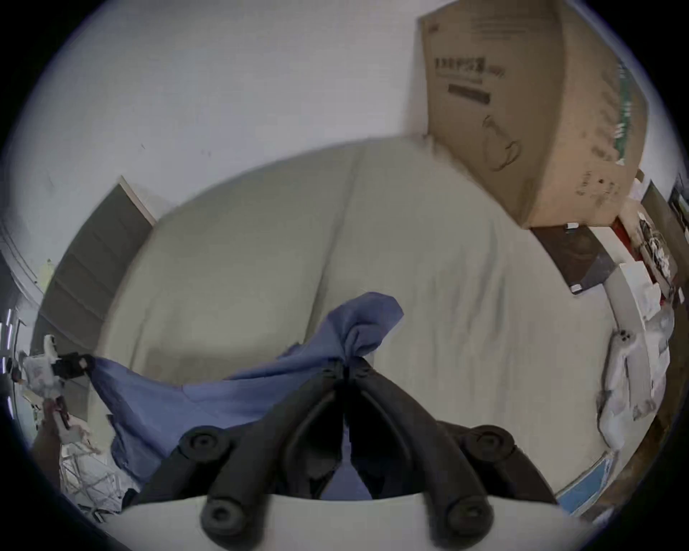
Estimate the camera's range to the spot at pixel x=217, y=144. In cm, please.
61.4 cm

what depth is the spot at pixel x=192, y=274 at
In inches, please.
15.8 in

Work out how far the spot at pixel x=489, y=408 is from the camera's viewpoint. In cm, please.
16.2 cm

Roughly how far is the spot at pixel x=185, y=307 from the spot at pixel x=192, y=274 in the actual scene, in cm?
9.5 cm

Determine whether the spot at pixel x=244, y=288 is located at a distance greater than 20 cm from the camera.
Yep

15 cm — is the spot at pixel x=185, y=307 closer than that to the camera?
Nope

